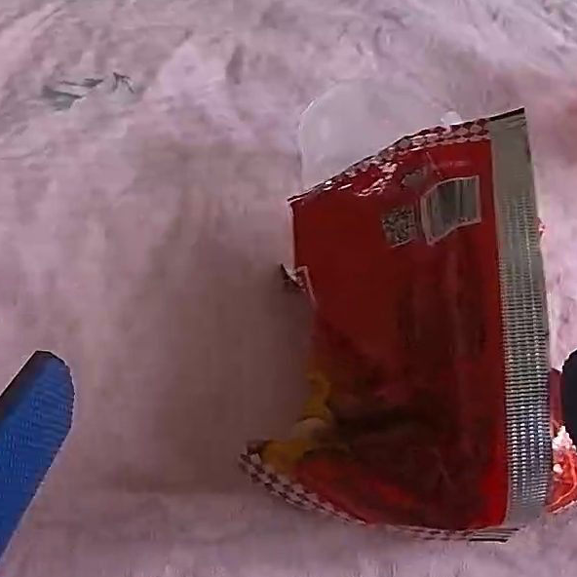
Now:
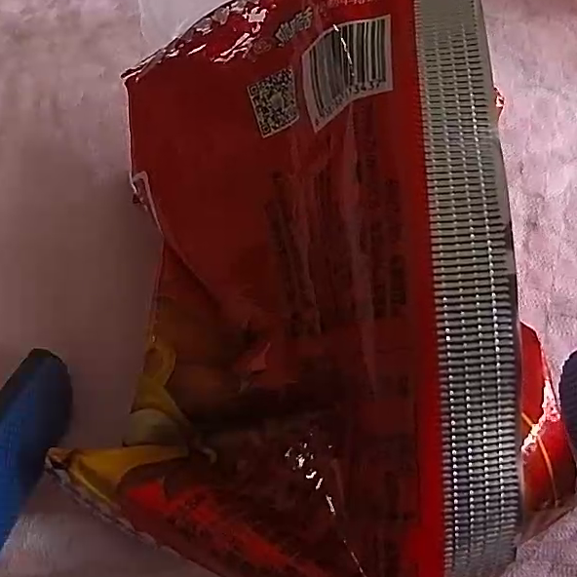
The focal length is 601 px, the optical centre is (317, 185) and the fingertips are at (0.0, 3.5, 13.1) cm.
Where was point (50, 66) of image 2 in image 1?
[212, 182]
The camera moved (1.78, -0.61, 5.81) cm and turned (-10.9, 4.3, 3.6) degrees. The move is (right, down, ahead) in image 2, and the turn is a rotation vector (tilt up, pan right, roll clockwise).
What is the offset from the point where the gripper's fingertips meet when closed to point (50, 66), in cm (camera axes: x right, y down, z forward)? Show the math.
Same point in image 1: (212, 182)
Lens distortion: too large to triangulate
Depth ≈ 15.2 cm
Right of the camera ≈ -7.4 cm
Down from the camera ≈ -3.3 cm
Offset = (right, down, depth) − fingertips = (-7.4, -3.3, 15.2) − (0.0, 3.5, 13.1) = (-7.4, -6.8, 2.1) cm
Between the fingers? no
